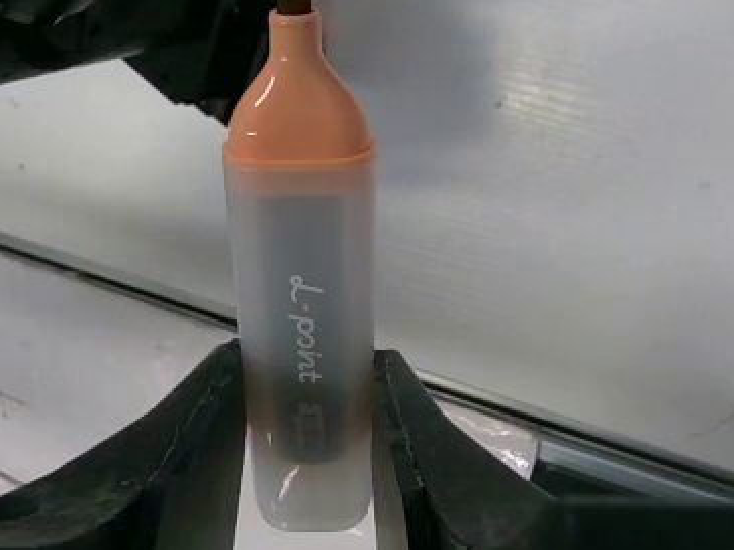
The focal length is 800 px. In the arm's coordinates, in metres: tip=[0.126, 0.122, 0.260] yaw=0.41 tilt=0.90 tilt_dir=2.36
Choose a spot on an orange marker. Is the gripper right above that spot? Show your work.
Orange marker: pixel (300, 251)
Where the gripper would land: (308, 366)
Gap right in the image: about 0.011 m
Gap up in the image: about 0.023 m
Image right, in the arm's axes = (cos(yaw), sin(yaw)) = (cos(0.41), sin(0.41)) = (0.917, 0.399)
Image up, in the arm's axes = (-sin(yaw), cos(yaw)) = (-0.399, 0.917)
Move = gap right * image right + gap up * image up = 0.011 * (0.917, 0.399) + 0.023 * (-0.399, 0.917) = (0.001, 0.025) m
Goal = tip + move = (0.126, 0.122) + (0.001, 0.025) = (0.127, 0.147) m
Length of the move = sqrt(0.001^2 + 0.025^2) = 0.025 m
Lined up (within 0.02 m)? 0.025 >= 0.02, so no
